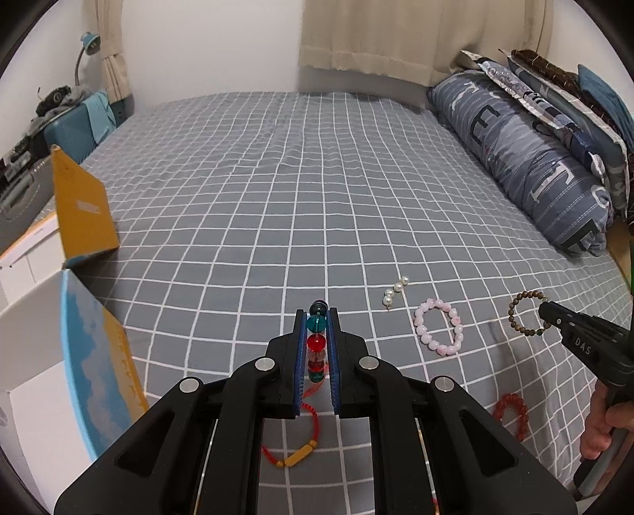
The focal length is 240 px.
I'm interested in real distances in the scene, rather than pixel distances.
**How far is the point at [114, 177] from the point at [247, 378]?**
Roughly 0.74 m.

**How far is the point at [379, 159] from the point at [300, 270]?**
Roughly 0.43 m.

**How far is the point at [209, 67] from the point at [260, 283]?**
Roughly 1.04 m.

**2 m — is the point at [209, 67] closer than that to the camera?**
Yes.

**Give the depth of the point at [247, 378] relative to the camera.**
Roughly 0.06 m.

